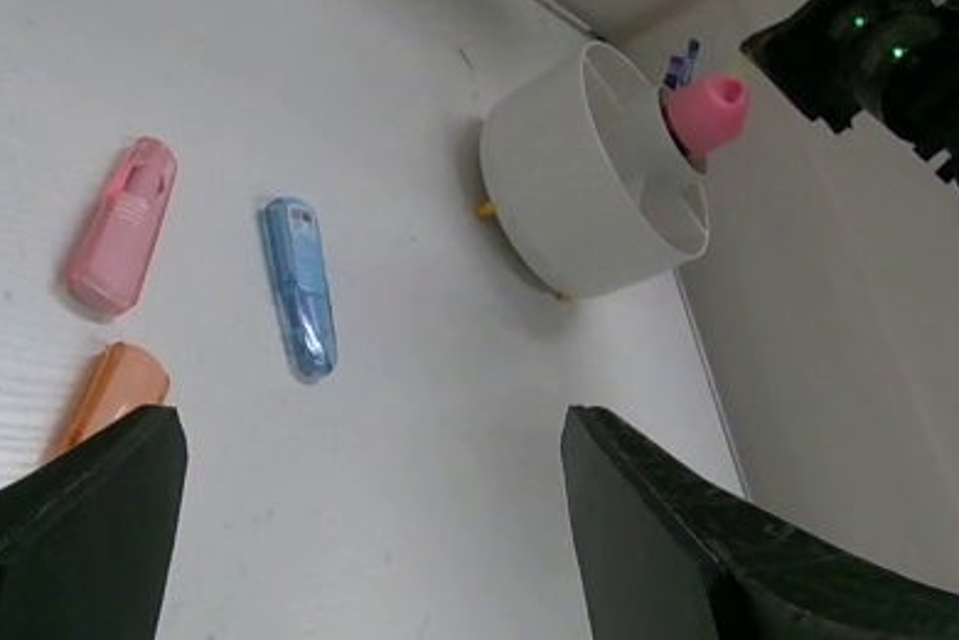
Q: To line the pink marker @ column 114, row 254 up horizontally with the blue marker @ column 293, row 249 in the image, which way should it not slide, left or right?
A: left
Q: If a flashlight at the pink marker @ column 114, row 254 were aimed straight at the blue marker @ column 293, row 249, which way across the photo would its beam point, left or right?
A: right
